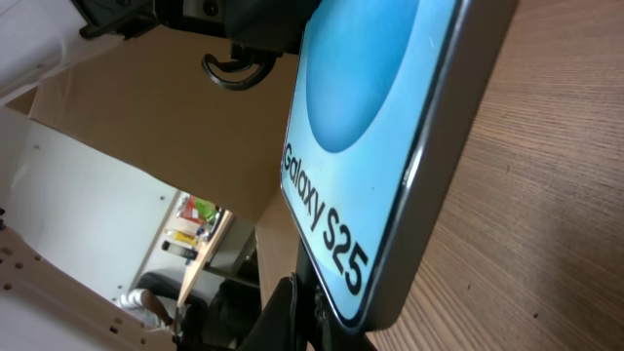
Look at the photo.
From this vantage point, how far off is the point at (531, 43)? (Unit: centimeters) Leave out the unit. 29.6
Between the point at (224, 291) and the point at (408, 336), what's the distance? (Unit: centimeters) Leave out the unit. 199.3
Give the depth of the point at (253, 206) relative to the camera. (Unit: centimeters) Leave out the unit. 82.8
